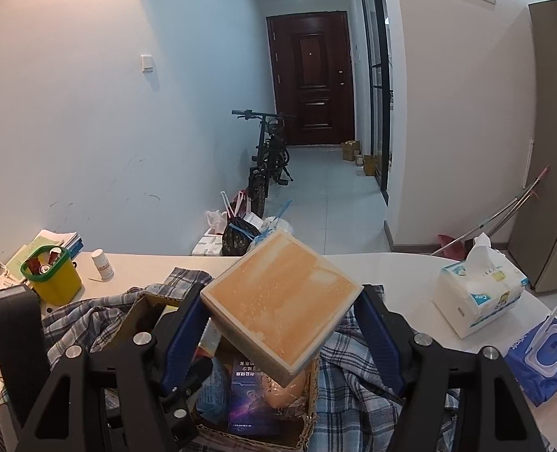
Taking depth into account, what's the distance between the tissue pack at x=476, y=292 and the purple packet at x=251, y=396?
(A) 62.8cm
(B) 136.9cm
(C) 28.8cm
(C) 28.8cm
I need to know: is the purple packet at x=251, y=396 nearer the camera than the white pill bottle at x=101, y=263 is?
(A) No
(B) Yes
(B) Yes
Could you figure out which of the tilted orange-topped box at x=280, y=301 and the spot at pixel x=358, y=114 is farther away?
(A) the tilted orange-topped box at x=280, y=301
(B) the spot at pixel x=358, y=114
(B) the spot at pixel x=358, y=114
